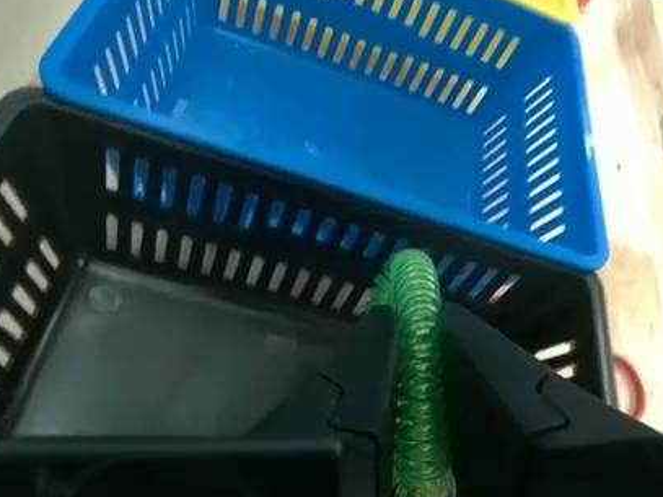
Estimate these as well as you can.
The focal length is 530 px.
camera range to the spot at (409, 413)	9.2 cm
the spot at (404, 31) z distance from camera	21.7 cm
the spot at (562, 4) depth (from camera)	20.4 cm
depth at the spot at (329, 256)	15.2 cm
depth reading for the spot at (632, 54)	31.6 cm
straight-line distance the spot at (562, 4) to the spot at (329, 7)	9.5 cm
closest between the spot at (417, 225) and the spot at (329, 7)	the spot at (417, 225)
